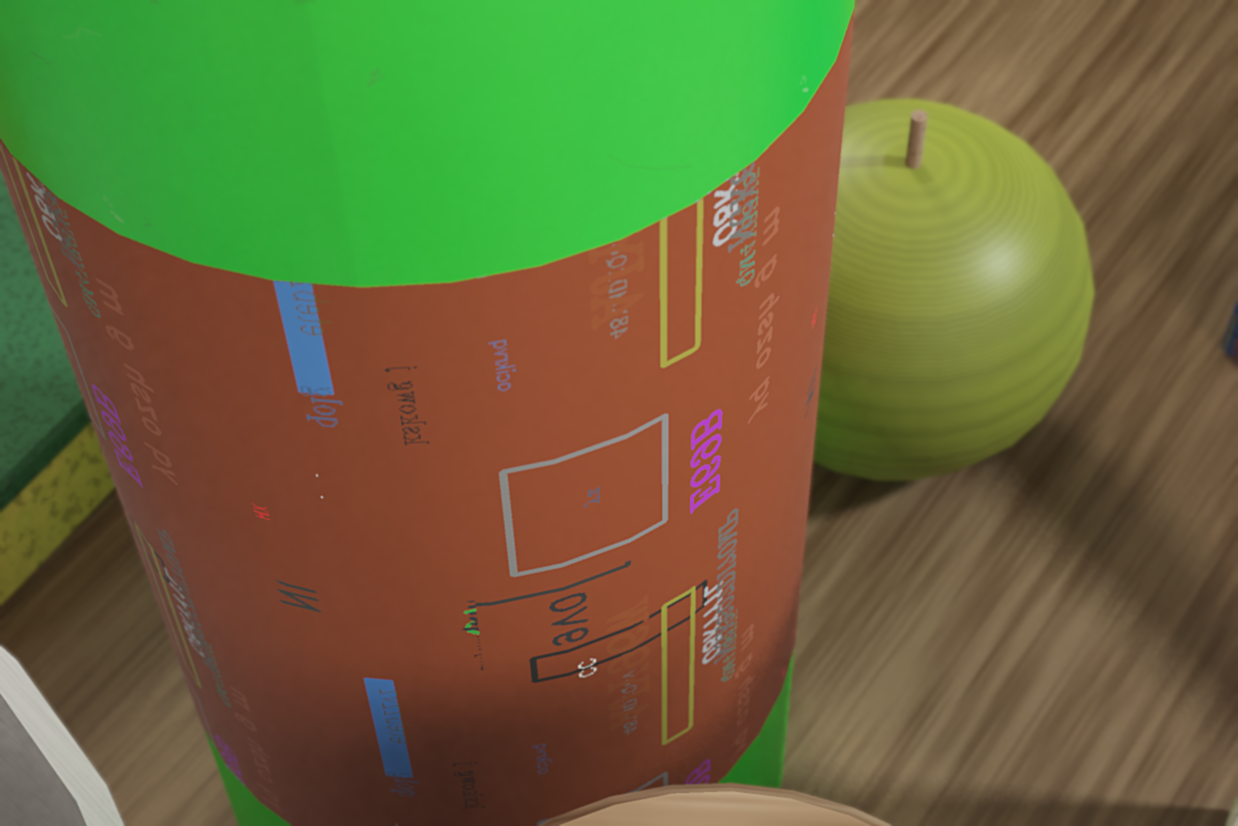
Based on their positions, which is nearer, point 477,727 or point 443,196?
point 443,196

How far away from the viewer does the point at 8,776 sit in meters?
0.221

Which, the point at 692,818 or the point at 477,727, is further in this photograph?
the point at 477,727

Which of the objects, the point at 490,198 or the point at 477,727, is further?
the point at 477,727

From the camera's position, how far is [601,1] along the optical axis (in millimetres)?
155

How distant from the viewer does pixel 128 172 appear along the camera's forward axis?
17.0cm

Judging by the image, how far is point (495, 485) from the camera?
19.7 centimetres

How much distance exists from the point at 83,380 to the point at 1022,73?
252 millimetres

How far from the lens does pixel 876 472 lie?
0.330 metres

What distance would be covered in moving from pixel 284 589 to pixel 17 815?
4.6cm

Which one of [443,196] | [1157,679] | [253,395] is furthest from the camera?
[1157,679]

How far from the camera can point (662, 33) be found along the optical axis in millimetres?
161

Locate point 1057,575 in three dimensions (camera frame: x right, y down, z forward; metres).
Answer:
(0.073, 0.027, 0.339)

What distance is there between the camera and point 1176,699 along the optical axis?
12.75 inches

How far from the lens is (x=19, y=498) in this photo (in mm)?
330

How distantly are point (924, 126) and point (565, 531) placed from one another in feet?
0.418

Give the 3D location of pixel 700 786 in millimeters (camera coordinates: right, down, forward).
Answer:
(8, 38, 208)

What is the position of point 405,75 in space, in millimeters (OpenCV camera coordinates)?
(-16, -26, 155)

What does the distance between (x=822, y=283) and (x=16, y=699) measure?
9.3 cm

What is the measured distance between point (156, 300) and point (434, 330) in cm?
2.6

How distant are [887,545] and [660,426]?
0.150 m

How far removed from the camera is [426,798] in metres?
0.247

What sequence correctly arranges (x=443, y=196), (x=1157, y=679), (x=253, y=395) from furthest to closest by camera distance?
(x=1157, y=679) > (x=253, y=395) > (x=443, y=196)
